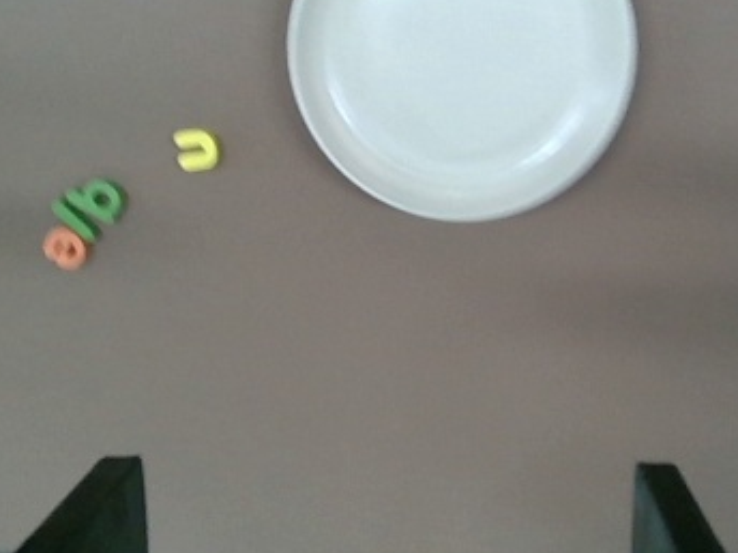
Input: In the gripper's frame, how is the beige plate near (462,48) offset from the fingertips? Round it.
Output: In the end effector's own frame, reaching the beige plate near (462,48) takes a move of 2 centimeters to the right, 10 centimeters up and 35 centimeters forward.
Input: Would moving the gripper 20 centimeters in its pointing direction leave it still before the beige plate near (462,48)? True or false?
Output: True
